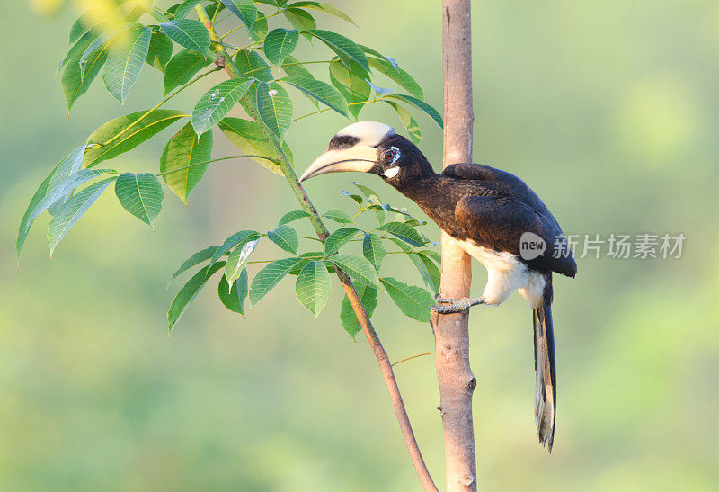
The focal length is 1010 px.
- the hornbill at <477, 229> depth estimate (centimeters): 139
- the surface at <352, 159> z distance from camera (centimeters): 140
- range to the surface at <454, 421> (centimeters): 132
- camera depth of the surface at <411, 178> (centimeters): 143
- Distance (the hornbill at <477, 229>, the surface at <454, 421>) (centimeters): 26
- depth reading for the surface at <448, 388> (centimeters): 132
